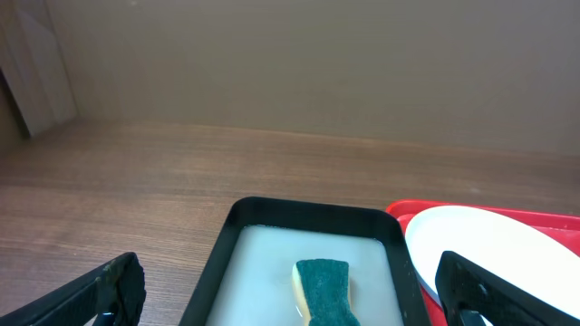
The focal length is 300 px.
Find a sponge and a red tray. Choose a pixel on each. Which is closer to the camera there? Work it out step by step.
Sponge: pixel (321, 286), depth ≈ 25.4 cm
Red tray: pixel (558, 225), depth ≈ 37.9 cm
Depths: 25.4 < 37.9
Closer: sponge
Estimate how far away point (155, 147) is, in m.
0.534
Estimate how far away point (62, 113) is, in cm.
62.4
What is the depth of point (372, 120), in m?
0.589
